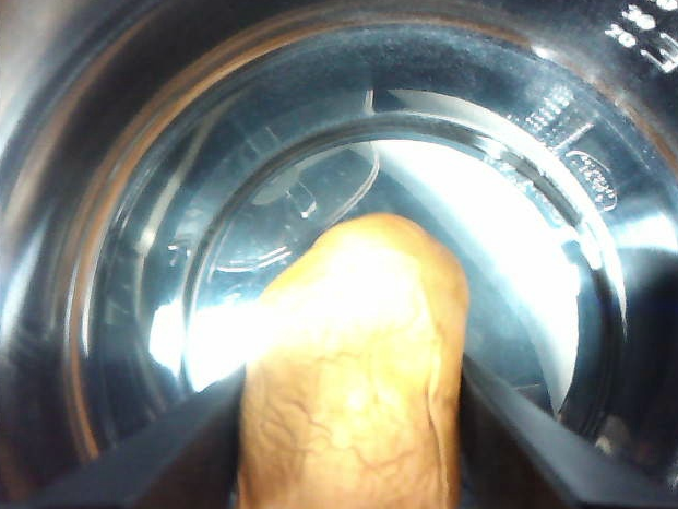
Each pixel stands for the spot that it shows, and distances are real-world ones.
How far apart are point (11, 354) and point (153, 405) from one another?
42mm

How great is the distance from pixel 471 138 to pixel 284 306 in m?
0.094

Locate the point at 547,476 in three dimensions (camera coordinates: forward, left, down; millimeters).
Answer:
(71, -30, 32)

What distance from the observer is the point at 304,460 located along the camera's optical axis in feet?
0.285

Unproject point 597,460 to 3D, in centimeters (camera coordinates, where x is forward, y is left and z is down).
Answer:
(7.7, -4.1, 3.2)

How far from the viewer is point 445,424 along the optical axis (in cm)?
9.3

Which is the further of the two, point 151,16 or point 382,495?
point 151,16

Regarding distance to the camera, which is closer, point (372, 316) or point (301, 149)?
point (372, 316)

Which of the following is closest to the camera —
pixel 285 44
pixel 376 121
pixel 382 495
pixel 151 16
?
pixel 382 495

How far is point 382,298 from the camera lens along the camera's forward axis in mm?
94

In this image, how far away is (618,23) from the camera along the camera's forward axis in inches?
4.36

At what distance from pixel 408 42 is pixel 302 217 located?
6.3 centimetres

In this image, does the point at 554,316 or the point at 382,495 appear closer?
the point at 382,495

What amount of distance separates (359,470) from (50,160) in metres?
0.106

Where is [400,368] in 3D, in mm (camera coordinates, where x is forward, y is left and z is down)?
(91, -11, 21)

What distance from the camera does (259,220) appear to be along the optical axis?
0.165 m

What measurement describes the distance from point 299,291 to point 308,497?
0.120 feet

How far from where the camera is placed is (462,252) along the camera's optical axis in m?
0.162

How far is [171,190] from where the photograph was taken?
154mm

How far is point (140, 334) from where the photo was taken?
0.506 ft

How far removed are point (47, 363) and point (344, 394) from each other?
0.305 ft

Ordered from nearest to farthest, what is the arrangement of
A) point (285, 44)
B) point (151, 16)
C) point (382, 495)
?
point (382, 495) < point (151, 16) < point (285, 44)

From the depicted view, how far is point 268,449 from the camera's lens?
9.1cm
